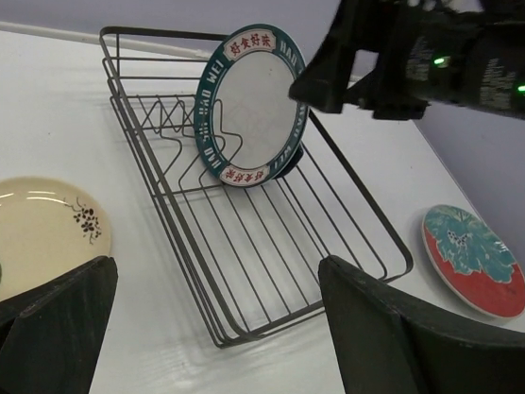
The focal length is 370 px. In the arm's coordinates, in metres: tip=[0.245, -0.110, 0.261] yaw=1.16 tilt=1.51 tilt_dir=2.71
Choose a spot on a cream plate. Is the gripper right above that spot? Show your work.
Cream plate: at (23, 231)
Where the gripper would land: (129, 387)
Offset right in the image: about -0.132 m
Offset up in the image: about 0.139 m
Image right, in the arm's axes = (cos(yaw), sin(yaw)) = (cos(1.16), sin(1.16)) = (0.399, 0.917)
Image up, in the arm's axes = (-sin(yaw), cos(yaw)) = (-0.917, 0.399)
Move = offset right * image right + offset up * image up = -0.132 * (0.399, 0.917) + 0.139 * (-0.917, 0.399) = (-0.180, -0.066) m
Goal = tip + move = (0.245, -0.110) + (-0.180, -0.066) = (0.065, -0.176) m
Distance to move = sqrt((-0.180)^2 + (-0.066)^2) = 0.192 m
Lined up (within 0.02 m)? 0.192 >= 0.02, so no
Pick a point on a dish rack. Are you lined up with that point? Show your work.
Dish rack: at (249, 248)
Where the gripper would land: (129, 387)
Offset right in the image: about 0.126 m
Offset up in the image: about 0.179 m
Image right, in the arm's axes = (cos(yaw), sin(yaw)) = (cos(1.16), sin(1.16)) = (0.399, 0.917)
Image up, in the arm's axes = (-sin(yaw), cos(yaw)) = (-0.917, 0.399)
Move = offset right * image right + offset up * image up = 0.126 * (0.399, 0.917) + 0.179 * (-0.917, 0.399) = (-0.114, 0.187) m
Goal = tip + move = (0.245, -0.110) + (-0.114, 0.187) = (0.131, 0.077) m
Distance to move = sqrt((-0.114)^2 + 0.187^2) = 0.219 m
Lined up (within 0.02 m)? 0.219 >= 0.02, so no
